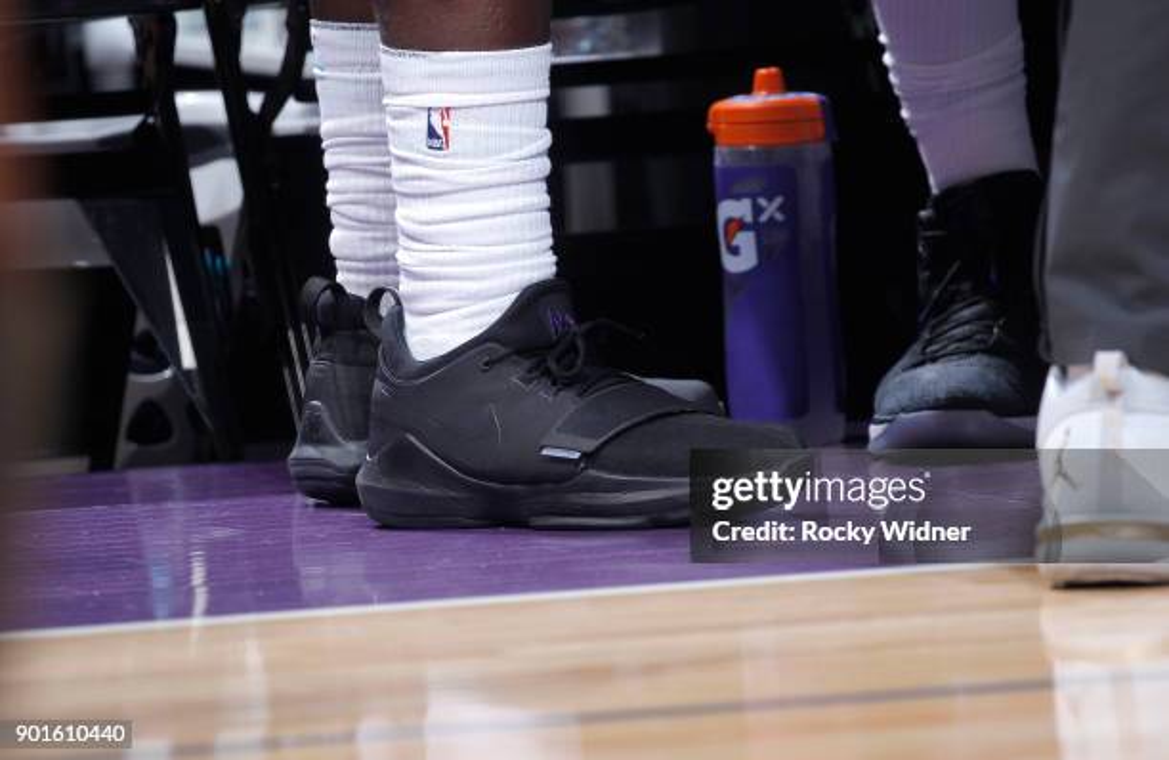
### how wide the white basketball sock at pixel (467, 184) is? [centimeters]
around 9.8 centimeters

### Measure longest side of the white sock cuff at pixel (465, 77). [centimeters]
around 10.5 centimeters

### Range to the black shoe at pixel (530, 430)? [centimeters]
around 186.4 centimeters

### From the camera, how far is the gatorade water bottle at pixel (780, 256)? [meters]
around 2.339 meters

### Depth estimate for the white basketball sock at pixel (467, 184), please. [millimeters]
around 1857 millimeters

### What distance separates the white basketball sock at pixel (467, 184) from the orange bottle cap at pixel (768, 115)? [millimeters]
around 547 millimeters

